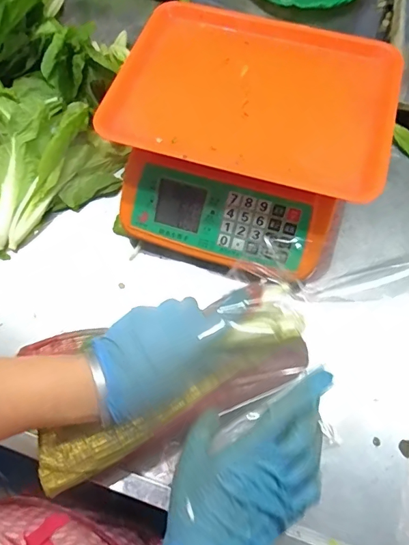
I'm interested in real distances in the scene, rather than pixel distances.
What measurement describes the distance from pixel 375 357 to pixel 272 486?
224 mm

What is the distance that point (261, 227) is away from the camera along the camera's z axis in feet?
1.526

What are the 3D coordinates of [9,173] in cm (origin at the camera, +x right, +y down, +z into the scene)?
(-24.2, -12.2, 52.6)

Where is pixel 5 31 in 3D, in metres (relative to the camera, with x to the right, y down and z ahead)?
(-0.258, -0.312, 0.548)

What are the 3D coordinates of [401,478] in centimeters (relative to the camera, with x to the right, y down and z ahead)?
(19.1, 19.9, 41.4)

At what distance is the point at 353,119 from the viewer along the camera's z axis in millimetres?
454

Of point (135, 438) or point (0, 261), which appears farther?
point (0, 261)

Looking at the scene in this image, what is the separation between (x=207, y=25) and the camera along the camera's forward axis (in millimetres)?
515

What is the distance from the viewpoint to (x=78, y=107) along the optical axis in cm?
53.8

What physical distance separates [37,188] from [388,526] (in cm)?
52.5

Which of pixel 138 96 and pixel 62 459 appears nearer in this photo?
pixel 62 459

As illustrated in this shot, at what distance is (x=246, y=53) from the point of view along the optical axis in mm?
500

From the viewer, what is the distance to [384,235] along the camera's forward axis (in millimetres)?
524

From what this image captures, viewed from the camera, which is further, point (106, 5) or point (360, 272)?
point (106, 5)

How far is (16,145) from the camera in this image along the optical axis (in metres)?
0.539

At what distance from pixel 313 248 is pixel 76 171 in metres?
0.313

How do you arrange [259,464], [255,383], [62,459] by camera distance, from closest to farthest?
[259,464] < [62,459] < [255,383]

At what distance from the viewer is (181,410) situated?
1.258 feet

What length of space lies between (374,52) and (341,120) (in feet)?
0.382

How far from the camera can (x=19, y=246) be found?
0.523 meters

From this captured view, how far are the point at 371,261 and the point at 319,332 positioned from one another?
4.30 inches

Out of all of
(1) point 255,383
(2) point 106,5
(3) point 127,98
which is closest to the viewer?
(1) point 255,383

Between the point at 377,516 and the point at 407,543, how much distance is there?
0.031 meters
